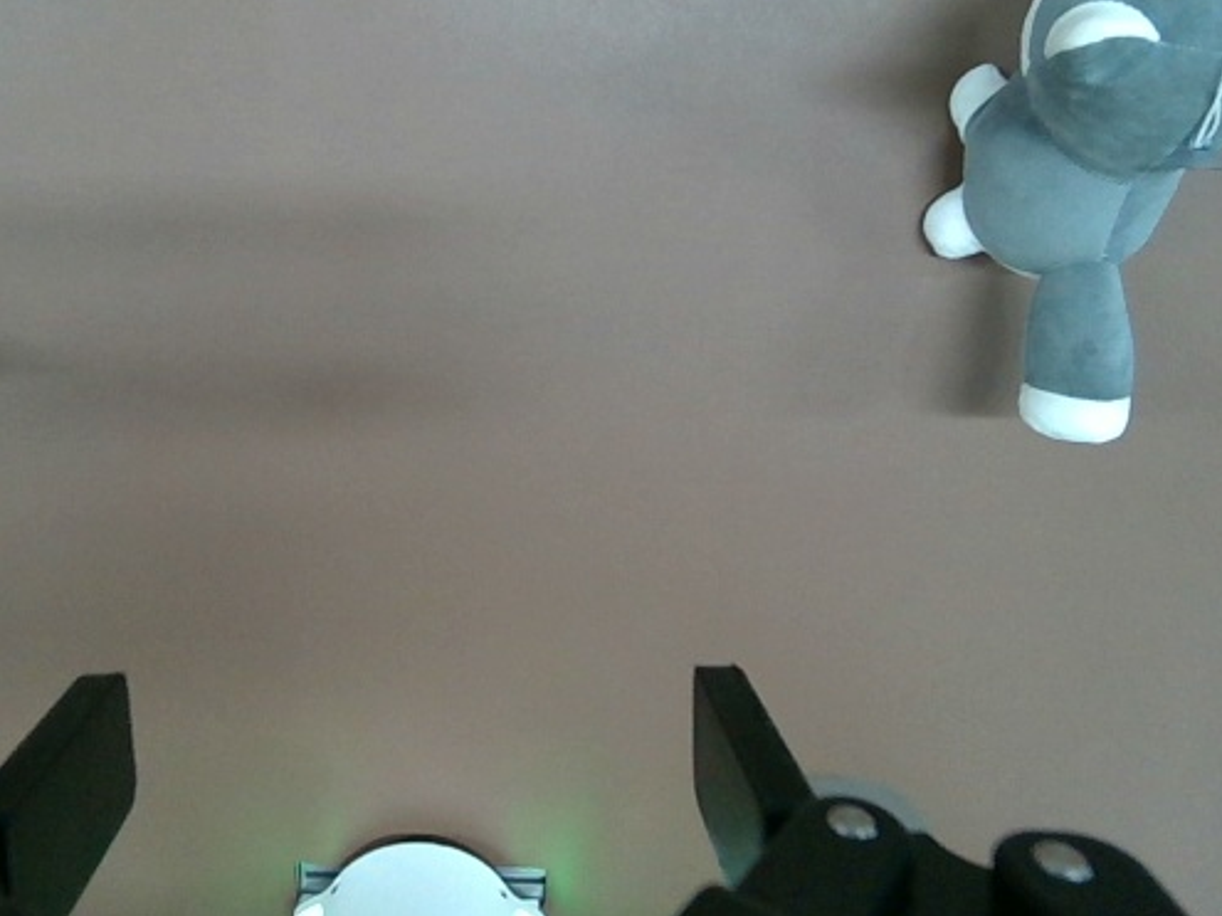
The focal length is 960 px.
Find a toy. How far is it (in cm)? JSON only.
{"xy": [1139, 85], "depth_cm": 40.6}
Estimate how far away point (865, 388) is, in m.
0.599
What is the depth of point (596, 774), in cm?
67.6
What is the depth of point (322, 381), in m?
0.602
